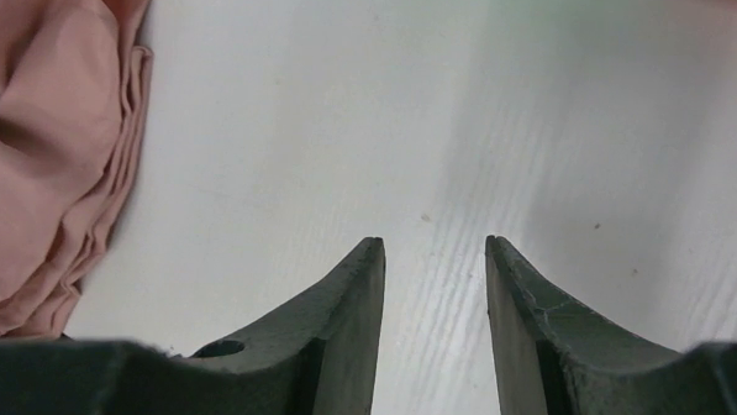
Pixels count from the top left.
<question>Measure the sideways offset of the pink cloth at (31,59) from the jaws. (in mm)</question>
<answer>left: 239 mm</answer>
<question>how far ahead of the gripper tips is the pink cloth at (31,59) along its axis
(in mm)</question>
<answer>173 mm</answer>
